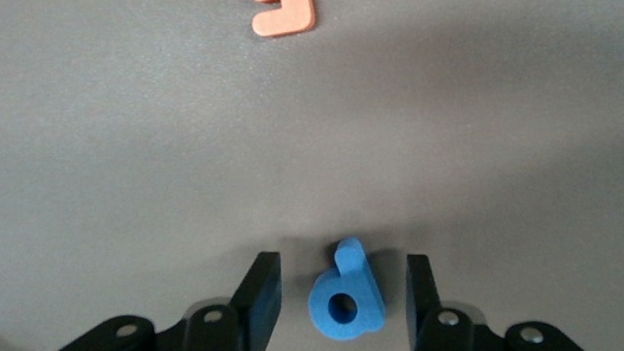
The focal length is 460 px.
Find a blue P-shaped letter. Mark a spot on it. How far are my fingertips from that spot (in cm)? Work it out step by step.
Where the fingertips would meet: at (341, 291), depth ≈ 16.4 cm
Blue P-shaped letter: at (347, 308), depth ≈ 17.0 cm
Ahead = object depth - fingertip depth = 17.0 - 16.4 = 0.6 cm
Right of the fingertips ≈ 0.2 cm
Down from the fingertips ≈ 0.9 cm
Total distance = sqrt(ahead^2 + right^2 + down^2) = sqrt(0.6^2 + 0.2^2 + 0.9^2) = 1.1 cm
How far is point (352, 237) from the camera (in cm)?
16.7
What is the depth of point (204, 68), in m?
0.163
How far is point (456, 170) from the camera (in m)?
0.163
